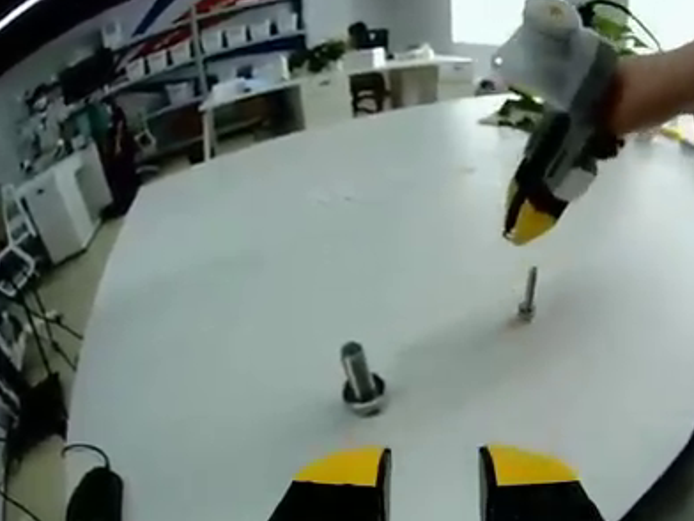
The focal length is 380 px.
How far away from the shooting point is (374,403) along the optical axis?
0.954ft

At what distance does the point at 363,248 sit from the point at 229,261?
0.21m

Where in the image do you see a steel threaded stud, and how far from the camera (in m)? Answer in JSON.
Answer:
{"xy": [360, 376], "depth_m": 0.280}

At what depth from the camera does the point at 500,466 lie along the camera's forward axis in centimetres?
8.1

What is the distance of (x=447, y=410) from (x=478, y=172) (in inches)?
20.02

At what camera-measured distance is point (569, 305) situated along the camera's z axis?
1.147 feet

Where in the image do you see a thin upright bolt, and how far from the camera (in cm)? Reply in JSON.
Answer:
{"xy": [528, 302], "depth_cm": 33.1}

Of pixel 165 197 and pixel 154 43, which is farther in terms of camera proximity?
pixel 154 43

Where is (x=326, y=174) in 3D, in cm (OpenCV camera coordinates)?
(-4.6, -17.7, 76.9)

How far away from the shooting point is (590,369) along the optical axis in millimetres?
277

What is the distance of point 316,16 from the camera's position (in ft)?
14.56

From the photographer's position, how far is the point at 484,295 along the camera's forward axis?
390 mm

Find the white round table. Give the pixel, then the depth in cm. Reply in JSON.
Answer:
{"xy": [248, 257], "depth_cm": 54.8}

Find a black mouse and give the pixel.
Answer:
[91,520]

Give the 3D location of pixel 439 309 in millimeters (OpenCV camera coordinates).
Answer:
(98, 52, 386)

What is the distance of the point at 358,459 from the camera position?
0.09 metres

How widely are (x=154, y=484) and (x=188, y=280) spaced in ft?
1.03

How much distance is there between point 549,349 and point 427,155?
1.864ft

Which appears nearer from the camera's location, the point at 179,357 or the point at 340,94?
the point at 179,357

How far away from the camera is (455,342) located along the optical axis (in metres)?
0.34

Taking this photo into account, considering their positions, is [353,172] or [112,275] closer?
[112,275]
